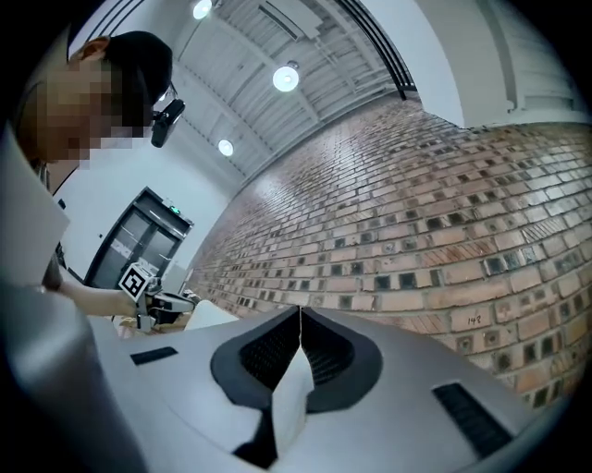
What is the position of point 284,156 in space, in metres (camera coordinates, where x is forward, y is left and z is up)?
(3.070, 0.364, 2.010)

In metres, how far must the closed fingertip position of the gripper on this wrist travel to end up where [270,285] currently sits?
0.627

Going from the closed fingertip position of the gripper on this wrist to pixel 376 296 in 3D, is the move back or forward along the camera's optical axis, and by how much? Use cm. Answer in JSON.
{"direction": "forward", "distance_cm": 25.7}

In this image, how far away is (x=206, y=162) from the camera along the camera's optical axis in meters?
4.294

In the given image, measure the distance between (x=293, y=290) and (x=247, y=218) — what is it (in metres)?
1.420

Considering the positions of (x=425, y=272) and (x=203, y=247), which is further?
(x=203, y=247)

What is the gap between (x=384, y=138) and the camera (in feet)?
2.731

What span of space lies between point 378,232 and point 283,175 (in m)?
1.780

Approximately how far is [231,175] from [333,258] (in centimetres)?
588.1

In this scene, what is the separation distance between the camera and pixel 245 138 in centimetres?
395.5

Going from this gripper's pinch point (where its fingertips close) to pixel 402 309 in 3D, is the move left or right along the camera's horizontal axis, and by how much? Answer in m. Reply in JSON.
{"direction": "right", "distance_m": 0.280}

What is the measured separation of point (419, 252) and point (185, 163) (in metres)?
6.146

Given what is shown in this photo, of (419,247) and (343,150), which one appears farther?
(343,150)

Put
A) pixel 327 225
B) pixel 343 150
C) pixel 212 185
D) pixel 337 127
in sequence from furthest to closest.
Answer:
pixel 212 185 > pixel 337 127 > pixel 343 150 > pixel 327 225

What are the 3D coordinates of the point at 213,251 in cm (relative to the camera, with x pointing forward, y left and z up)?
(203.5, 138.9, -19.6)

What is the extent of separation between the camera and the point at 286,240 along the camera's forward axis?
839 mm

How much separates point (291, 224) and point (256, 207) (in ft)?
3.409

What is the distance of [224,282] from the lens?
1090 millimetres

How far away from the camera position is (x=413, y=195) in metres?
0.451

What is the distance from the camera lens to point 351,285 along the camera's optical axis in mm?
435

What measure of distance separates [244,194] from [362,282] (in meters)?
3.588

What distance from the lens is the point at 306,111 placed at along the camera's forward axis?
2910 mm

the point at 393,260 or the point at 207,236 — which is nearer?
the point at 393,260

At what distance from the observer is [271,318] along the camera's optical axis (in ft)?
0.273

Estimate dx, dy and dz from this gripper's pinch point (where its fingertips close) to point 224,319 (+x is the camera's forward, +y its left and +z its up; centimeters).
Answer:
(12.2, 13.8, -10.0)

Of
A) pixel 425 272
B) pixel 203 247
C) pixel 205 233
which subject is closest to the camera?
pixel 425 272

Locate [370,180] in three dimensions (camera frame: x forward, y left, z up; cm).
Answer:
(66.6, -37.8, 31.5)
